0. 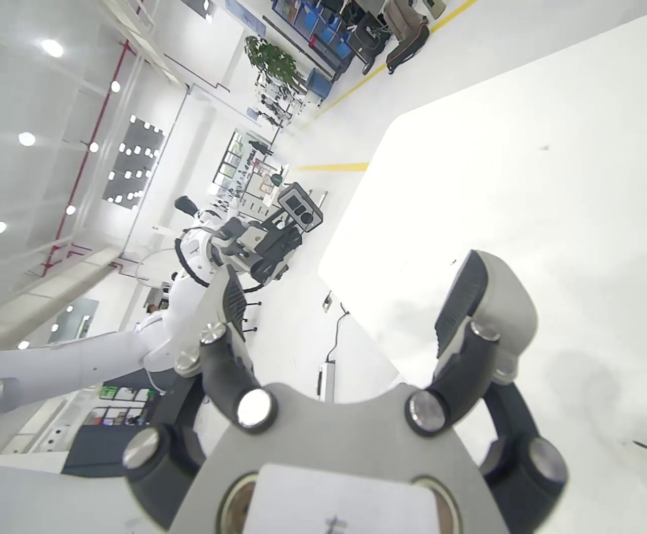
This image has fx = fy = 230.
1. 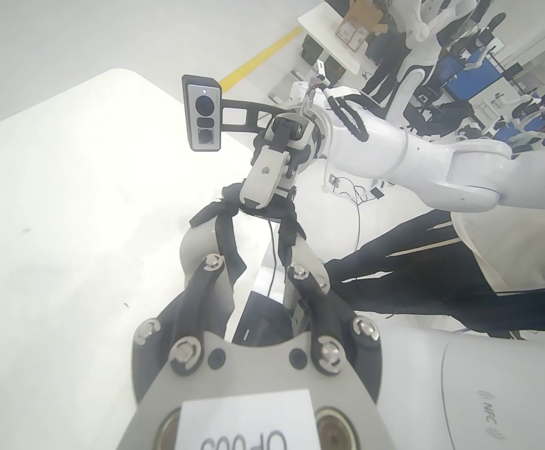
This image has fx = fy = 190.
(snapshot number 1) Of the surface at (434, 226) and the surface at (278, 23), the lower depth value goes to the surface at (434, 226).
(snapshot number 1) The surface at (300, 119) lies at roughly 17 centimetres from the camera.
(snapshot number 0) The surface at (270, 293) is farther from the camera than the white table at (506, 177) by 301 centimetres.
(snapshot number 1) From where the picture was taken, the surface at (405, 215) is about 218 centimetres away.
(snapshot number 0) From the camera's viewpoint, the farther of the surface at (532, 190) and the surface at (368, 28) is the surface at (368, 28).
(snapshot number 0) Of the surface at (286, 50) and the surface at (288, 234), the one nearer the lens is the surface at (288, 234).
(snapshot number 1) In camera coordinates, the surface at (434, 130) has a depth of 240 centimetres.
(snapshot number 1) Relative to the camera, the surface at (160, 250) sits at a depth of 40 centimetres.
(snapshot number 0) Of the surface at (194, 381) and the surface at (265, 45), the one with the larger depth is the surface at (265, 45).
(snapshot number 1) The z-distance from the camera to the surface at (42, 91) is 107 centimetres.
